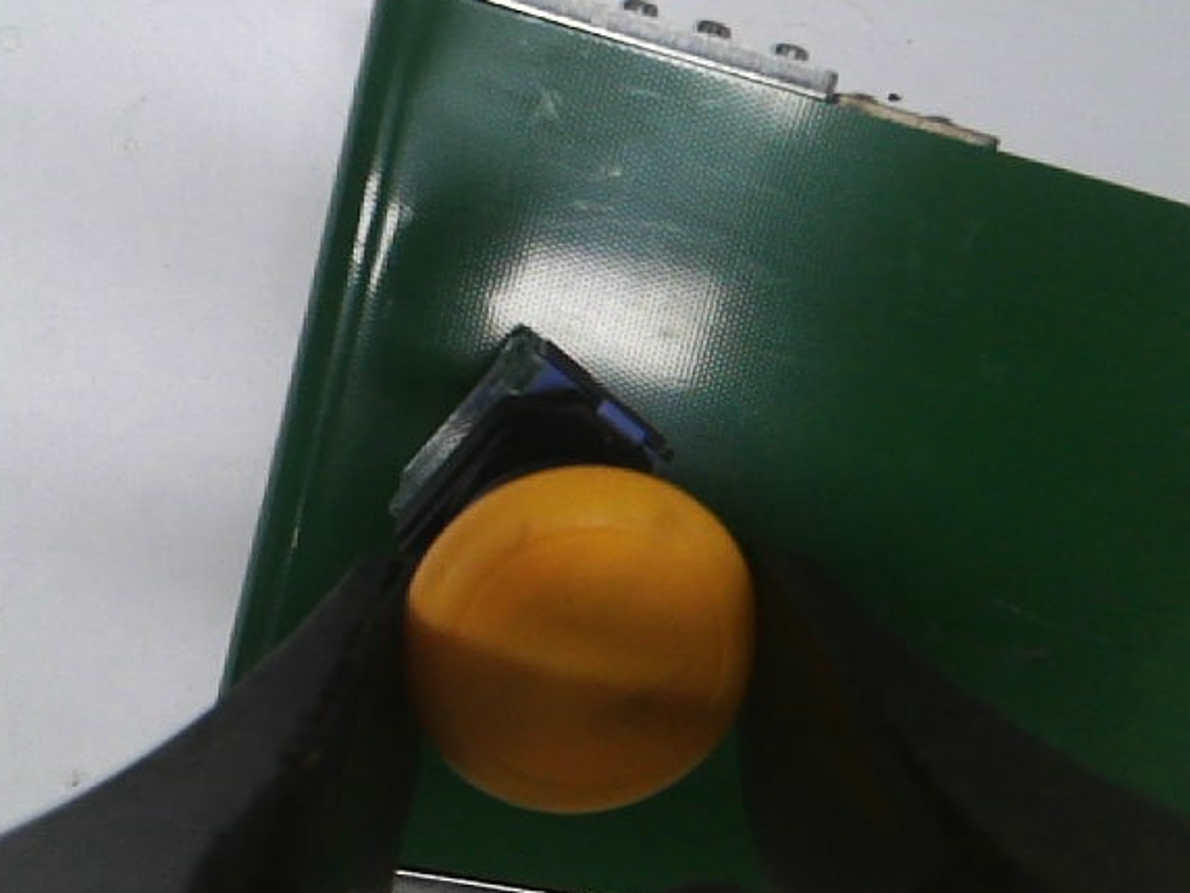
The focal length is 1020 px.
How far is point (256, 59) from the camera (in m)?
0.232
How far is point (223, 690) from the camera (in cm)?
18.4
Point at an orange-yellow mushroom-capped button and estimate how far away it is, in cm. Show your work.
Position in the image: (581, 604)
Endpoints: (579, 467), (579, 810)
Apparent size = 810 - 467 = 343 px
Actual size ≈ 3.7 cm
Depth = focal length × actual size / apparent size = 1020 × 3.7 / 343 = 11.0 cm
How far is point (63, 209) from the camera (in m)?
0.230
